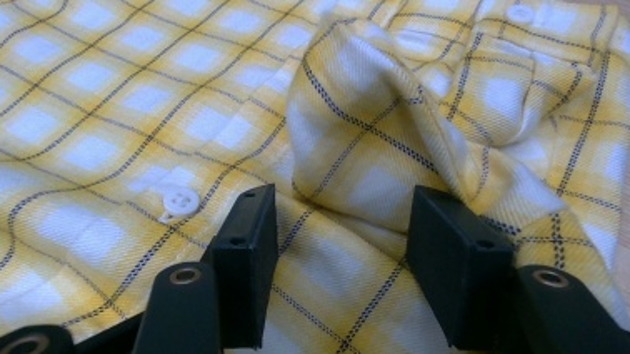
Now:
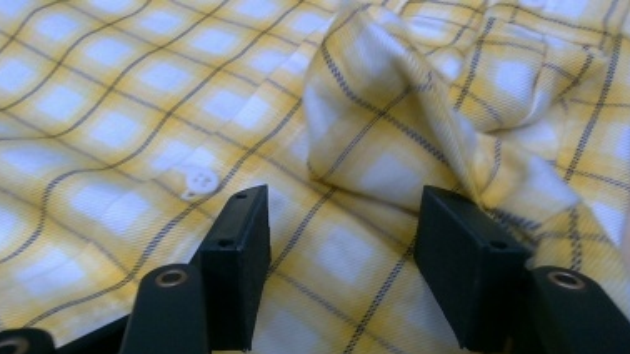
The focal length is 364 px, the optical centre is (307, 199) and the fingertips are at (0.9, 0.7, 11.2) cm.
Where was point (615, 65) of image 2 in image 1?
[604, 82]
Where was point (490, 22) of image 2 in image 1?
[479, 37]
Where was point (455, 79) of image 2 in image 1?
[444, 96]
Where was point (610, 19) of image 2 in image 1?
[598, 35]
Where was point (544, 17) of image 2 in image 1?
[532, 33]
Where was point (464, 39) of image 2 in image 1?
[452, 54]
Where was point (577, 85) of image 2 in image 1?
[567, 102]
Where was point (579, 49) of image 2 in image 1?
[568, 65]
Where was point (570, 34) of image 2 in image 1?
[559, 50]
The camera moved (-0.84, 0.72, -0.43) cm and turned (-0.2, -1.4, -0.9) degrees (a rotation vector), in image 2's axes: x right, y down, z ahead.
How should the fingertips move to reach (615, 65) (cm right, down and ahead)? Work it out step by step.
Same point in image 1: (604, 82)
Lens distortion: small
With the camera's turn undone = (604, 82) rotated by (0.2, 1.4, 0.9) degrees = (621, 83)
Disparity in y = 83 - 65 = 18 px
Pixels from centre = 83 - 199 = -116 px
Depth = (focal length * move down - pixels from centre * move ahead) / disparity = (364 * 0.72 - (-116) * (-0.43)) / 18 = (262.08 - 49.88) / 18 = 212.2 / 18 = 11.8 cm
Right of the camera = (x - centre x) * depth / focal length = (615 - 307) * 11.8 / 364 = 10.0 cm
Down from the camera = (y - centre y) * depth / focal length = (65 - 199) * 11.8 / 364 = -4.3 cm
From the fingertips = (right, down, depth) - fingertips = (10.0, -4.3, 11.8) - (0.9, 0.7, 11.2) = (9.1, -5.0, 0.6) cm
Would the fingertips close on that exact spot? no
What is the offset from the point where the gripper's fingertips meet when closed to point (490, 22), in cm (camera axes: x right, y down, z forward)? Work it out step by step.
Same point in image 1: (479, 37)
Lens distortion: small
With the camera's turn undone = (479, 37) rotated by (0.2, 1.4, 0.9) degrees = (493, 36)
Disparity in y = 36 - 22 = 14 px
Pixels from centre = 36 - 199 = -163 px
Depth = (focal length * move down - pixels from centre * move ahead) / disparity = (364 * 0.72 - (-163) * (-0.43)) / 14 = (262.08 - 70.09) / 14 = 191.99 / 14 = 13.7 cm
Right of the camera ~ 7.0 cm
Down from the camera ~ -6.8 cm
From the fingertips = (right, down, depth) - fingertips = (7.0, -6.8, 13.7) - (0.9, 0.7, 11.2) = (6.1, -7.5, 2.5) cm
Would the fingertips close on that exact spot? no
